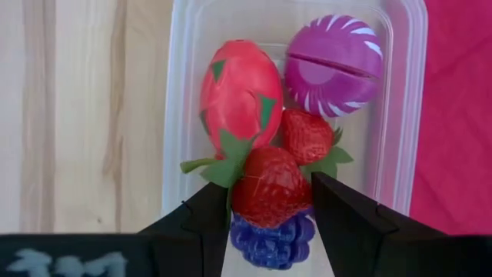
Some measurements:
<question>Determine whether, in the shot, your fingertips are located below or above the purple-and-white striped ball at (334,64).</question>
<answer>below</answer>
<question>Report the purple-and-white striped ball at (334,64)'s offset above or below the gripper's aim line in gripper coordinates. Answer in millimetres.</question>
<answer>up 47 mm</answer>
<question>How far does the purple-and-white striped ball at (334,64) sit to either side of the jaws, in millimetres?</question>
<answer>right 34 mm</answer>
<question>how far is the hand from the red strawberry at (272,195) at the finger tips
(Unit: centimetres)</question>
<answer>1.9 cm</answer>
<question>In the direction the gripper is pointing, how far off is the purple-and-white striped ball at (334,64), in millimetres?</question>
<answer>37 mm</answer>
